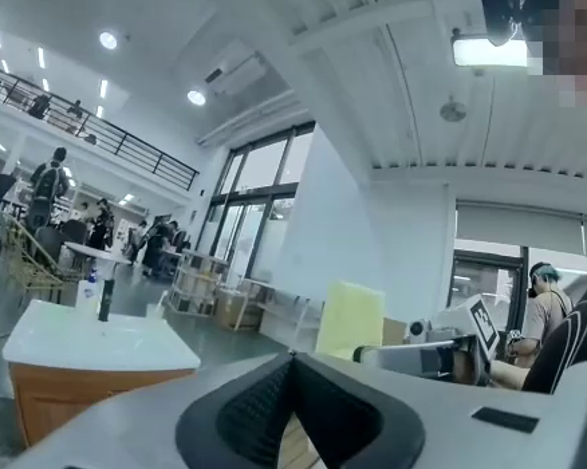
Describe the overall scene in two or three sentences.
This is a tilted, wide-angle view of a bright, high-ceilinged indoor space with white walls, large windows and an upper level behind a railing. Several people stand in the background on the left, and another person is at the right near some equipment. Dark gripper jaws show at the bottom, with a small white-topped cabinet to their left.
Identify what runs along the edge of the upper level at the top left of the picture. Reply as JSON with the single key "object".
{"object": "black railing"}
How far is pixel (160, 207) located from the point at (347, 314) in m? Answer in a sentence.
I'd say 6.48 m.
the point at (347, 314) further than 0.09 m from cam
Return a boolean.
true
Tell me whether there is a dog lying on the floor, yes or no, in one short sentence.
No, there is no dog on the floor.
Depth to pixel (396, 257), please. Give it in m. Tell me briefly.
Looks like 2.26 m.
